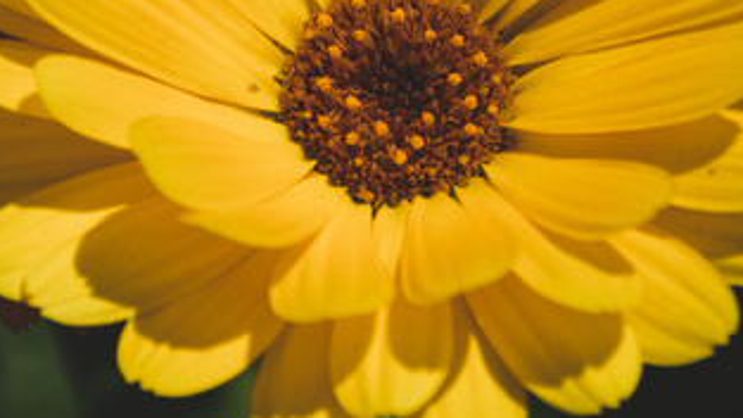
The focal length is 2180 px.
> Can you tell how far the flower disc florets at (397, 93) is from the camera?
Roughly 16.5cm.
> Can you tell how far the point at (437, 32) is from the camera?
Roughly 16.7cm.
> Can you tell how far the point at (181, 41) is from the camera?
Roughly 15.2cm.
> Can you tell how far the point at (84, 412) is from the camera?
Roughly 18.7cm.
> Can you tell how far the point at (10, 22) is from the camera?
Roughly 14.2cm.
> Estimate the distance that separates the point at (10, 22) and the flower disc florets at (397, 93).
Roughly 3.4cm.
